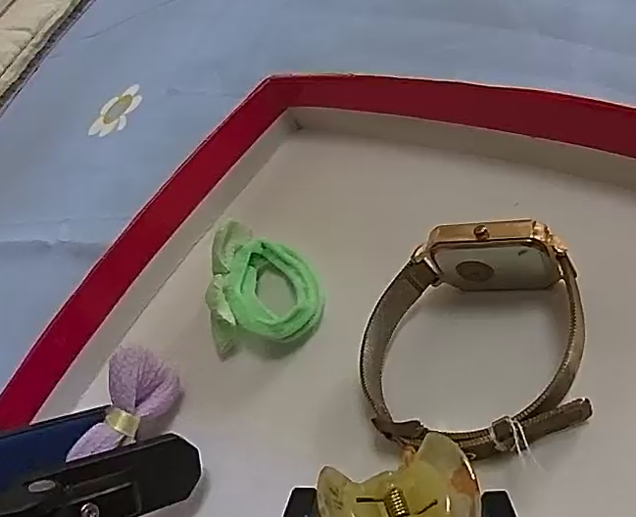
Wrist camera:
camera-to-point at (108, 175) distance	32 centimeters
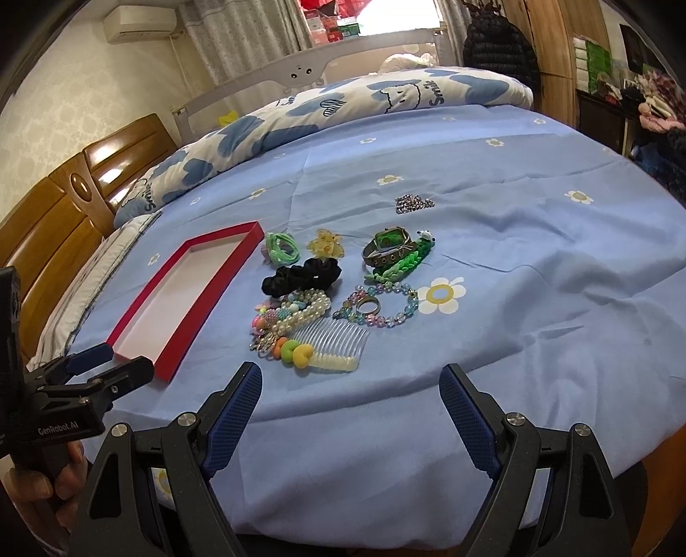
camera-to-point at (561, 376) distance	14 centimeters
